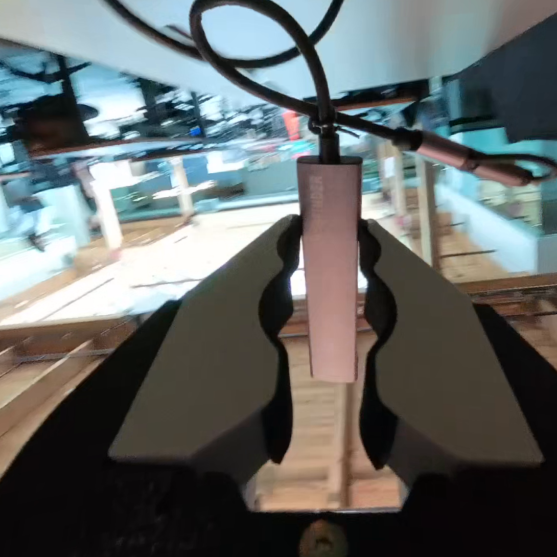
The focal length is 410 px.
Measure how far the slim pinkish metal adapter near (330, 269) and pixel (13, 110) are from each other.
Approximately 150.5 in.
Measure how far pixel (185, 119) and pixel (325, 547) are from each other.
Approximately 187.4 in.
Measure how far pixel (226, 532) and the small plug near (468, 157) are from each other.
Approximately 5.2 in.
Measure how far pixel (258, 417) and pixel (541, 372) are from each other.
Approximately 2.1 in.
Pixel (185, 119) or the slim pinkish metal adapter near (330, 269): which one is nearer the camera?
The slim pinkish metal adapter near (330, 269).
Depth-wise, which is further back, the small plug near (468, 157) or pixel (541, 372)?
The small plug near (468, 157).
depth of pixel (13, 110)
Approximately 126.7 in.
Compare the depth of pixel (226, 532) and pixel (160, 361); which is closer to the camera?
Pixel (226, 532).
